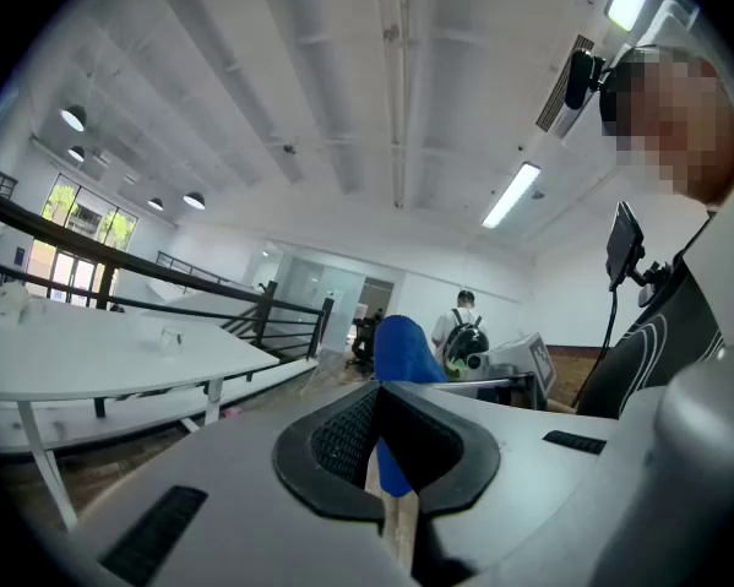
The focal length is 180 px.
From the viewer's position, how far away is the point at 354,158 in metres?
3.174

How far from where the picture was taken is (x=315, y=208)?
13.958 ft

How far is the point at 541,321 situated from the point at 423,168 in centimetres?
365.7

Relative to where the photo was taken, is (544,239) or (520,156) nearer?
(520,156)

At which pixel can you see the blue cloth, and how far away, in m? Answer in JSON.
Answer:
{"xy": [402, 348], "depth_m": 0.157}

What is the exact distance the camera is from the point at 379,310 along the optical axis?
497.1 cm

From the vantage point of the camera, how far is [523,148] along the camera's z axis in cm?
171.5

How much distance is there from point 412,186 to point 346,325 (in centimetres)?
374.2

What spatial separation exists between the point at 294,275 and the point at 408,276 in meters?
3.536

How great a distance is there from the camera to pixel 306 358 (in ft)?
11.902

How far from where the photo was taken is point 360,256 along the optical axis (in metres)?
3.843

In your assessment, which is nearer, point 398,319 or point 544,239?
point 398,319

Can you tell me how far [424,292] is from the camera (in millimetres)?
3617

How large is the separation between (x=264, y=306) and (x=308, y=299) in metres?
3.366

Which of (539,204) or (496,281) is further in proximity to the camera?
(496,281)

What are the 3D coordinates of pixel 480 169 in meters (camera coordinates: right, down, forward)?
(1.870, -2.070, 2.425)

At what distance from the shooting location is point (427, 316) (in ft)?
11.519

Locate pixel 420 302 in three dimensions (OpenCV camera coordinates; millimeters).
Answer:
(1072, 173, 3591)
